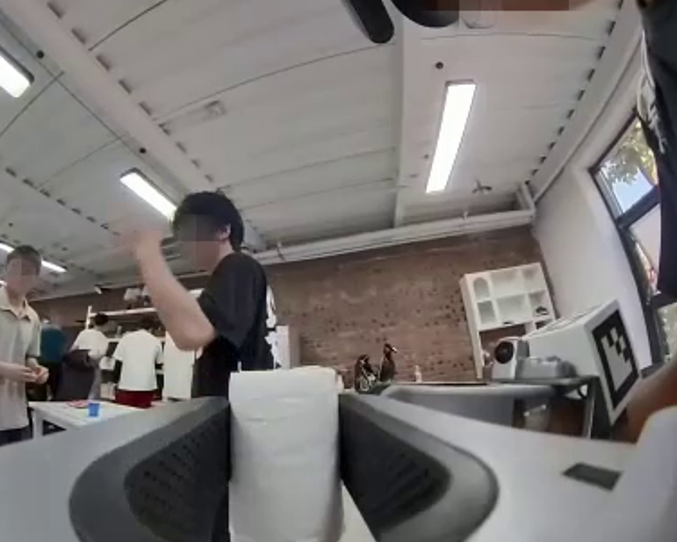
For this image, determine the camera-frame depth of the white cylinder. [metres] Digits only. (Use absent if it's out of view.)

0.09

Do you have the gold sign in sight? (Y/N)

N

